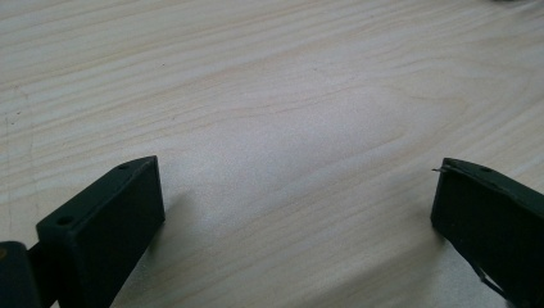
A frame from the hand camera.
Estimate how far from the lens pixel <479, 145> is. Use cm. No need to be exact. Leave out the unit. 11
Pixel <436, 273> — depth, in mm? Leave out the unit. 94
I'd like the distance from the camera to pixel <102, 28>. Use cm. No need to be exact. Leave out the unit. 14
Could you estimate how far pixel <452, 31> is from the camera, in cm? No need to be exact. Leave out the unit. 14
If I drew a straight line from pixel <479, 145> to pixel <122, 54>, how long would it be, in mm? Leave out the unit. 168
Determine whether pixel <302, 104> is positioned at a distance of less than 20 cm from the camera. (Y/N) Y.
